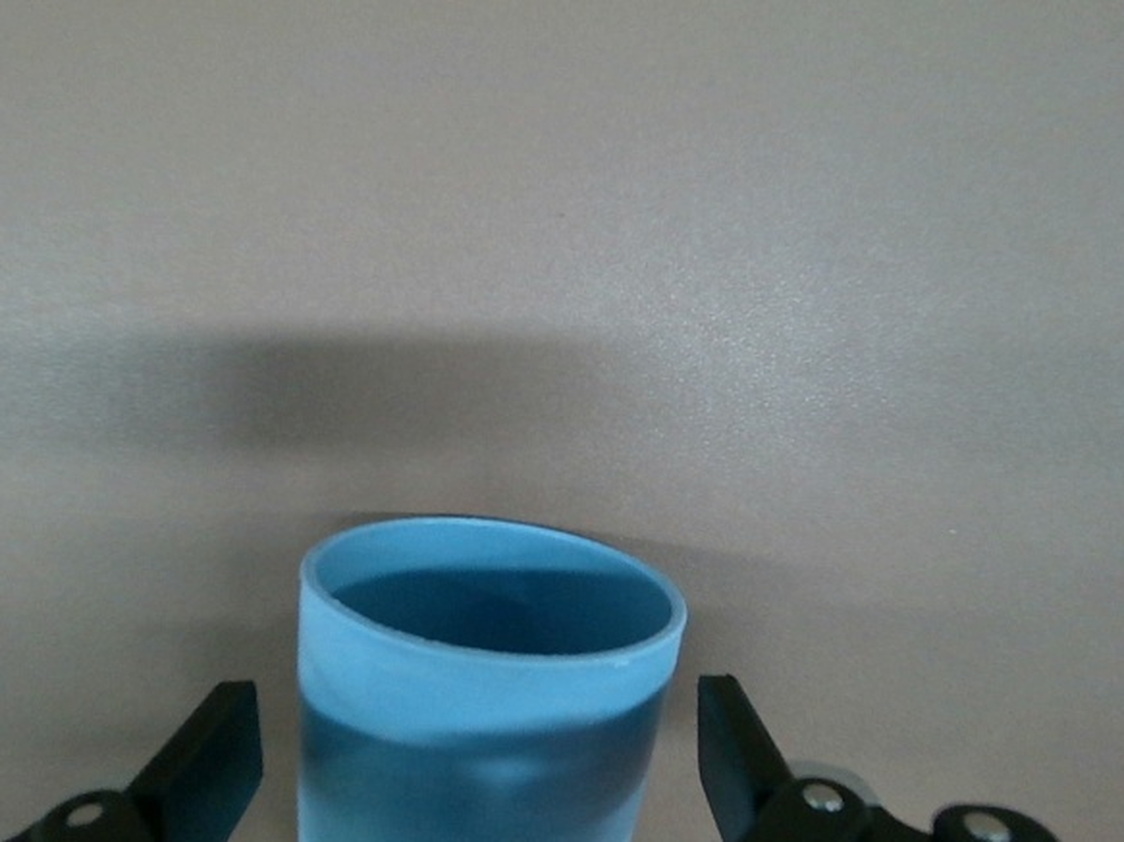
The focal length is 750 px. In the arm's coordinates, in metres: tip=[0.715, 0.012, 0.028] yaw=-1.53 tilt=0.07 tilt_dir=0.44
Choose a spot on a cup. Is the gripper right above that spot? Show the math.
Cup: at (488, 657)
Where the gripper would land: (480, 690)
Error right in the picture ≈ 0.006 m
Error up in the picture ≈ 0.023 m
Picture right, in the arm's axes = (cos(yaw), sin(yaw)) = (cos(-1.53), sin(-1.53)) = (0.041, -0.999)
Picture up, in the arm's axes = (-sin(yaw), cos(yaw)) = (0.999, 0.041)
Move = error right * picture right + error up * picture up = 0.006 * (0.041, -0.999) + 0.023 * (0.999, 0.041) = (0.023, -0.005) m
New position = tip + move = (0.715, 0.012) + (0.023, -0.005) = (0.738, 0.007) m
Length of the move = sqrt(0.023^2 + (-0.005)^2) = 0.024 m
Lined up (within 0.02 m)? 0.024 >= 0.02, so no
